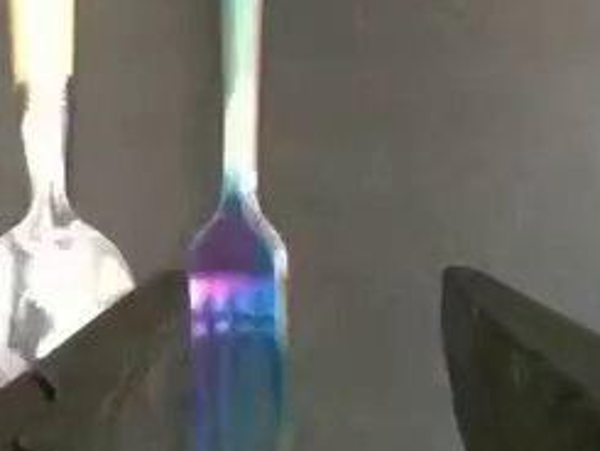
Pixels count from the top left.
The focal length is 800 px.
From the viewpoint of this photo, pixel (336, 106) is two hundred twenty-three millimetres away.
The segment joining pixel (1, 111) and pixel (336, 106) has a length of ninety-one millimetres.
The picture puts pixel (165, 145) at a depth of two hundred twelve millimetres.
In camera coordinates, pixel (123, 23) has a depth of two hundred fourteen millimetres.
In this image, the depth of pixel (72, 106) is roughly two hundred eight millimetres.
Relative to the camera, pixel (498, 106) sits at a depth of two hundred thirty-three millimetres.
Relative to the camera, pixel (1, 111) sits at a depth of two hundred four millimetres.
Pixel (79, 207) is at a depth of two hundred five millimetres.
